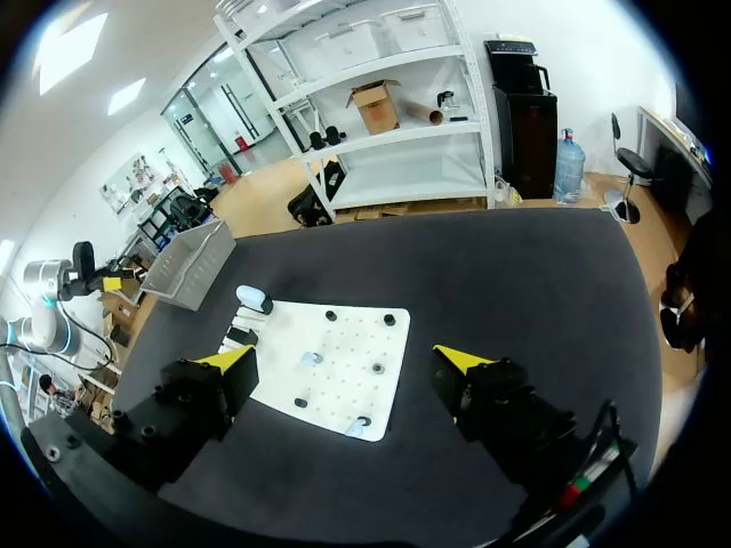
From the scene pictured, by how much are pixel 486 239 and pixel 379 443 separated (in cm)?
30.0

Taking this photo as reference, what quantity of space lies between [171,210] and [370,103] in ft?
7.688

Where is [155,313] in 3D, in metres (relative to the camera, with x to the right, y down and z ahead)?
(-0.598, 0.144, 0.550)

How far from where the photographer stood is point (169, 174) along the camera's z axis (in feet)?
10.032

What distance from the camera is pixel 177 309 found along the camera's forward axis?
1.652 feet

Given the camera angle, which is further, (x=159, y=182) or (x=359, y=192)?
(x=159, y=182)

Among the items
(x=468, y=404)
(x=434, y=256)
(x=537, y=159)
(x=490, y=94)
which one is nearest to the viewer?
(x=468, y=404)

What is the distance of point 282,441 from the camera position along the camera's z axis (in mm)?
227

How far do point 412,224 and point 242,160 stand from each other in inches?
171.61

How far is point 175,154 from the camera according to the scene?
305.0cm

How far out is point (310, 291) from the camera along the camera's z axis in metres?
0.375

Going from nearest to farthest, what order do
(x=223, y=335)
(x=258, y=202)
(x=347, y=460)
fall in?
(x=347, y=460)
(x=223, y=335)
(x=258, y=202)

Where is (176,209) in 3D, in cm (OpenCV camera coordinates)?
(-188.9, -61.5, 205.9)

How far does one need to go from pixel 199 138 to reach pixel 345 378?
180.81 inches

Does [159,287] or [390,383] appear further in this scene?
[159,287]

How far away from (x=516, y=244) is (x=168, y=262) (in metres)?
0.915

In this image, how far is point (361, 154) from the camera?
1845mm

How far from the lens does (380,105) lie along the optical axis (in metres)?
1.057

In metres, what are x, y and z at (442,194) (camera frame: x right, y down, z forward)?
(0.557, -0.440, 1.365)

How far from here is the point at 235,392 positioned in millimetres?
79

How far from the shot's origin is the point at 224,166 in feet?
12.098

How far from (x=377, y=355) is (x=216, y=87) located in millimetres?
4302

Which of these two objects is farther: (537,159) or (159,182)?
(159,182)
